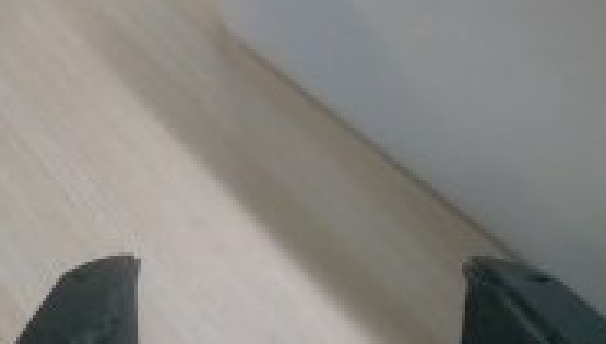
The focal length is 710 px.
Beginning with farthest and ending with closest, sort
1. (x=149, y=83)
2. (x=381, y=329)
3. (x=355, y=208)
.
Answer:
1. (x=149, y=83)
2. (x=355, y=208)
3. (x=381, y=329)

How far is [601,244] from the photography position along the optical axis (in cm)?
16.2

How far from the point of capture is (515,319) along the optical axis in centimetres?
8.6

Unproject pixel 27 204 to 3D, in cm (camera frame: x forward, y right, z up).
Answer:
(20.1, -8.0, -0.9)

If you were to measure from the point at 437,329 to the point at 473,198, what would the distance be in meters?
0.04

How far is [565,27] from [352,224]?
0.268ft

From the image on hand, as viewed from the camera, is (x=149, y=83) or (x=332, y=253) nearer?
(x=332, y=253)

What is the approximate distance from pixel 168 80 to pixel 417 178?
0.09m

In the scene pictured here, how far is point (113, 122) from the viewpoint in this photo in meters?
0.22

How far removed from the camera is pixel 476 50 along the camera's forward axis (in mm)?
158

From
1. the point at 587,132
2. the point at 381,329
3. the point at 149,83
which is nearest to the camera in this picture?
the point at 587,132

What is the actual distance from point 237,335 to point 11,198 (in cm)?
8.2

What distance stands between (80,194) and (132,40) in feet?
0.22

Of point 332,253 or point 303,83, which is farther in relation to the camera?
point 303,83

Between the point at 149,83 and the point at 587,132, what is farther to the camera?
the point at 149,83

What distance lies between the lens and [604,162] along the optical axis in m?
0.15

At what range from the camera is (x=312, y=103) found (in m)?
0.23

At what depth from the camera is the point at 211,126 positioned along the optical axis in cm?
22.2

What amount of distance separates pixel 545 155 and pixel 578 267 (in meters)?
0.03

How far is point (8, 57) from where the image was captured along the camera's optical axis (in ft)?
0.79

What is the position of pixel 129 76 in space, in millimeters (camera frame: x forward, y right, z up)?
(236, -58, 31)

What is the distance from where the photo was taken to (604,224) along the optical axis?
158mm

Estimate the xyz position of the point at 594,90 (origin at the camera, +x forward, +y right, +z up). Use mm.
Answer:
(140, 53, 15)
